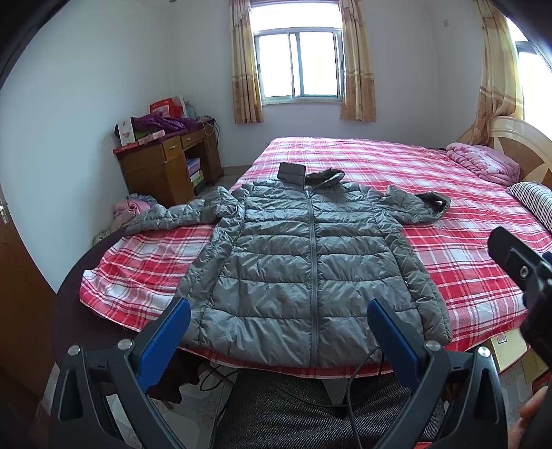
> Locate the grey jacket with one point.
(311, 266)
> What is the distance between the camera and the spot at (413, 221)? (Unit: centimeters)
47.1
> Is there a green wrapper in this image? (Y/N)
N
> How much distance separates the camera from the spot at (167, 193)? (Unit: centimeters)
161.1
